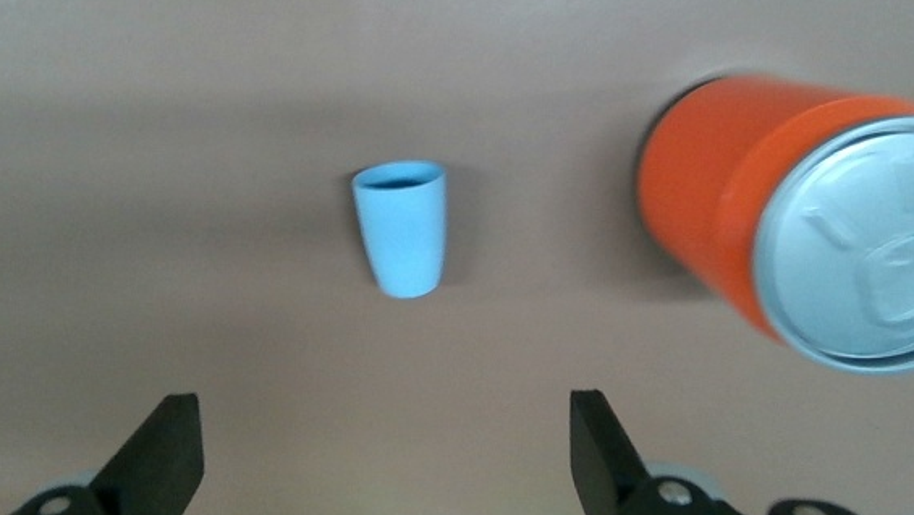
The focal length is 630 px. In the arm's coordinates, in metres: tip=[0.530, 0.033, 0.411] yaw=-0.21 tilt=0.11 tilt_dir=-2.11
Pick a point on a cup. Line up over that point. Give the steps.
Cup: at (788, 235)
Spot straight below the gripper: (426, 140)
Offset right in the picture: about 0.224 m
Offset up in the picture: about -0.028 m
Picture right, in the arm's axes = (cos(yaw), sin(yaw)) = (cos(-0.21), sin(-0.21)) = (0.978, -0.208)
Picture up, in the arm's axes = (-sin(yaw), cos(yaw)) = (0.208, 0.978)
Move = offset right * picture right + offset up * picture up = 0.224 * (0.978, -0.208) + (-0.028) * (0.208, 0.978) = (0.213, -0.074) m
Goal = tip + move = (0.530, 0.033) + (0.213, -0.074) = (0.743, -0.041) m
Length of the move = sqrt(0.213^2 + (-0.074)^2) = 0.225 m
Already lined up (within 0.02 m)? 0.225 >= 0.02, so no
